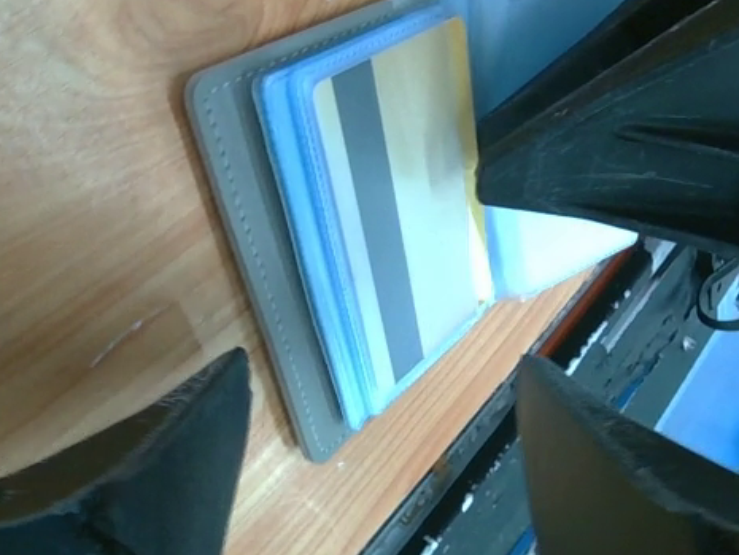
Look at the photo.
### I'm trying to figure out if the spot at (48, 527) or the spot at (97, 131) is closer to the camera. Which?
The spot at (48, 527)

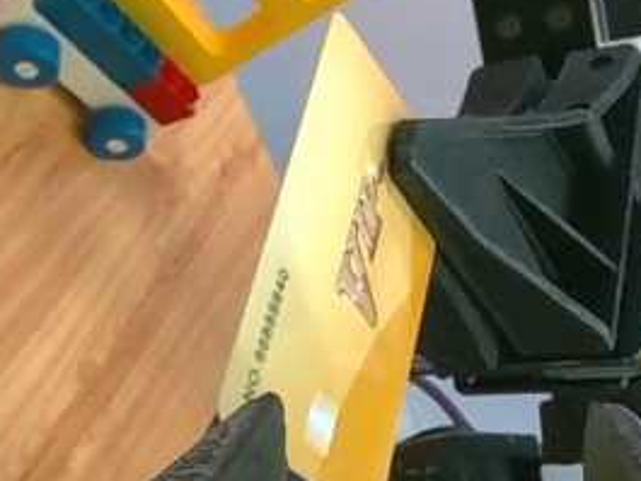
### I'm trying to figure out if the spot at (201, 284) or the spot at (618, 56) is closer to the camera. Which?
The spot at (618, 56)

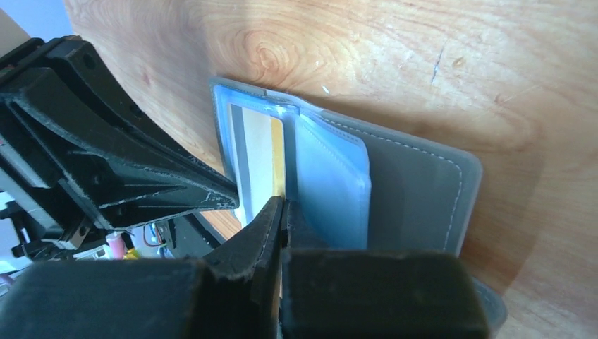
### I'm trying to figure out if the spot at (219, 123) or the spot at (96, 38) is closer to the camera. Which?
The spot at (219, 123)

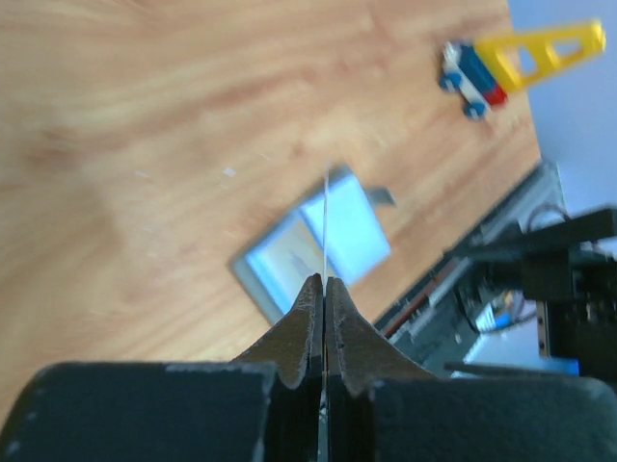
### I'm trying to figure out if the spot at (373, 233) or the spot at (218, 330) is closer to the camera. Which?
The spot at (218, 330)

